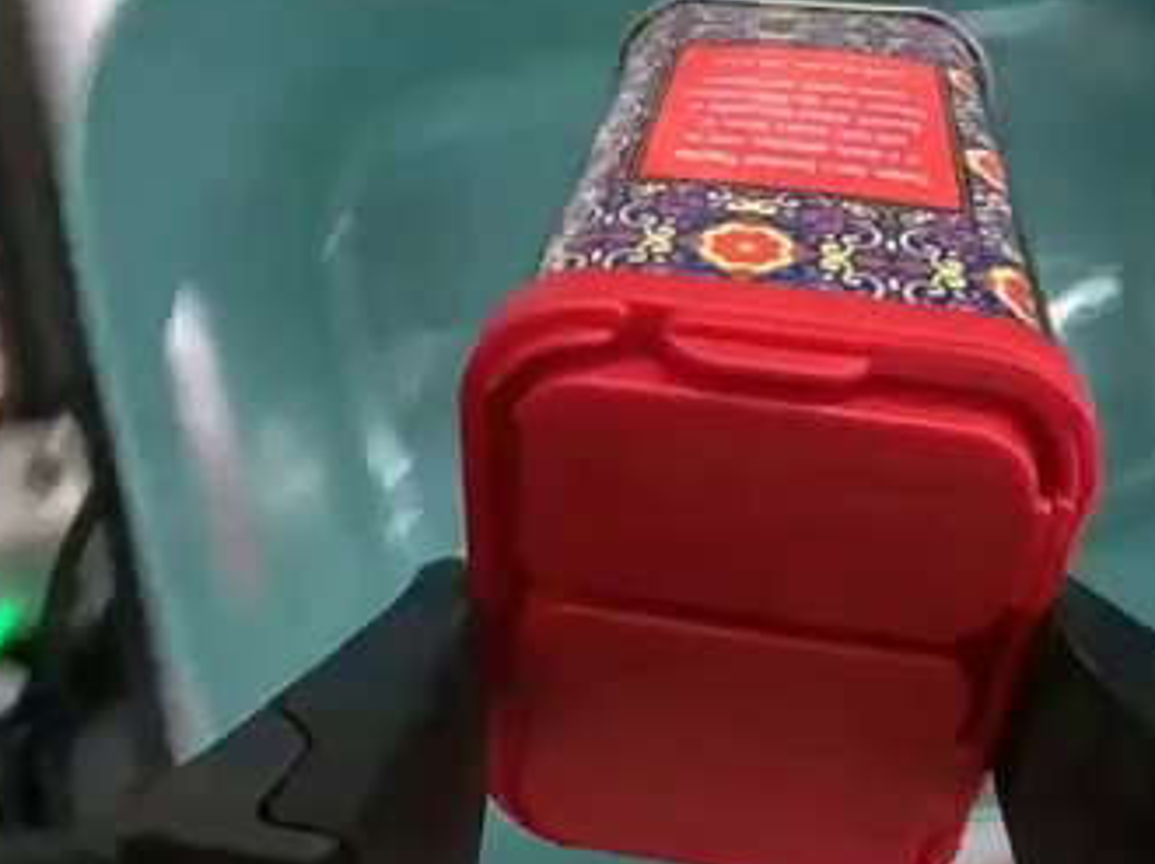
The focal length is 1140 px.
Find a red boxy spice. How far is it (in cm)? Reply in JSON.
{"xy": [768, 386], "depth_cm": 7.7}
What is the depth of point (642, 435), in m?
0.079
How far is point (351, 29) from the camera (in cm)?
23.2
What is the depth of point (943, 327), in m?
0.077
